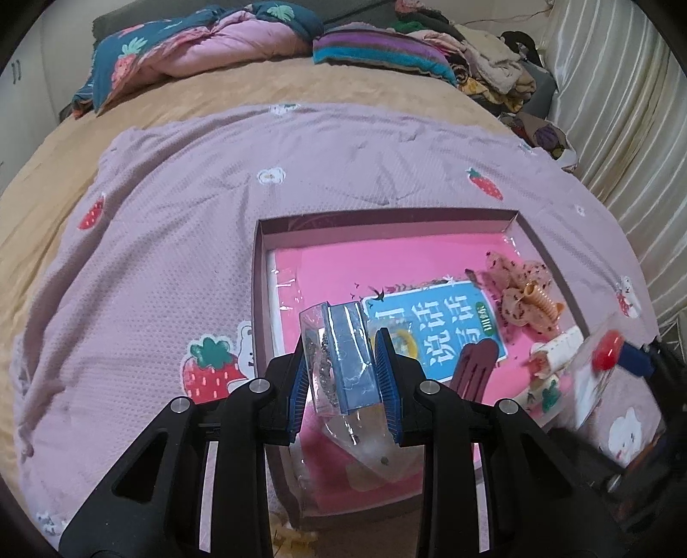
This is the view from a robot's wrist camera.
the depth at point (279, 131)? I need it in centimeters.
34.8
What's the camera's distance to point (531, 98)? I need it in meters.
1.103
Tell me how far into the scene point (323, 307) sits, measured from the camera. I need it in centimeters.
10.0
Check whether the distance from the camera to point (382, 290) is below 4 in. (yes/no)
No.
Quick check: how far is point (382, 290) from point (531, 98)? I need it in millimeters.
1882
